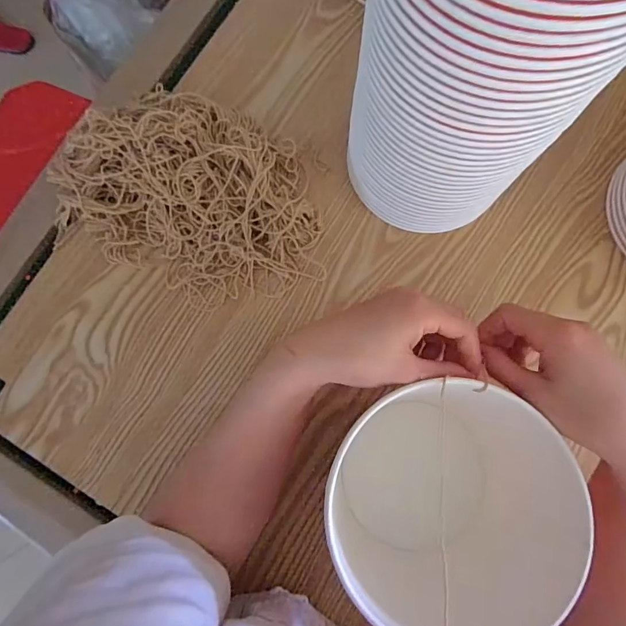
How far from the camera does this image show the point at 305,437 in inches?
16.27

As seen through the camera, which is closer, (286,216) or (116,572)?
(116,572)

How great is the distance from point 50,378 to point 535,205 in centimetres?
52.0

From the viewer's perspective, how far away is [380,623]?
25.8 centimetres

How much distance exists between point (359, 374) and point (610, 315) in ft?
0.99

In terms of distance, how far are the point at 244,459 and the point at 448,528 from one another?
205 millimetres

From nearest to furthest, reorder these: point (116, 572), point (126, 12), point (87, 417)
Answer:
1. point (116, 572)
2. point (87, 417)
3. point (126, 12)

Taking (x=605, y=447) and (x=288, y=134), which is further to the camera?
(x=288, y=134)

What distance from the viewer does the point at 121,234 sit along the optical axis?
429 mm

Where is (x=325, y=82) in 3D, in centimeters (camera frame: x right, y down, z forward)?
(1.4, -25.2, 46.8)

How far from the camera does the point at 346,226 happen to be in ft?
1.44

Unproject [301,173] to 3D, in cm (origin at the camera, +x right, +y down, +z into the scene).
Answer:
(-1.2, -14.5, 44.5)

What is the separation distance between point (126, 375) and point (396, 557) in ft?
1.00

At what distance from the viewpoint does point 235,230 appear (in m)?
0.41

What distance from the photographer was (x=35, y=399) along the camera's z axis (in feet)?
1.38

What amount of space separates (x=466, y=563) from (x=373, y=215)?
0.33m

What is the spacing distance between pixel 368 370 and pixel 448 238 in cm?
22.0

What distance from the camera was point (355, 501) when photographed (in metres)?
0.39

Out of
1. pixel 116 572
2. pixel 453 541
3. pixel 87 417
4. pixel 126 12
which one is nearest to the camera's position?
pixel 116 572

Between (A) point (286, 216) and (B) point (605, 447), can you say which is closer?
(B) point (605, 447)

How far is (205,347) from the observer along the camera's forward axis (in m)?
0.42

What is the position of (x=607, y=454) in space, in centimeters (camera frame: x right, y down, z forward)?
(18.0, 8.7, 26.2)

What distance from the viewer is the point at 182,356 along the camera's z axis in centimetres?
42.1
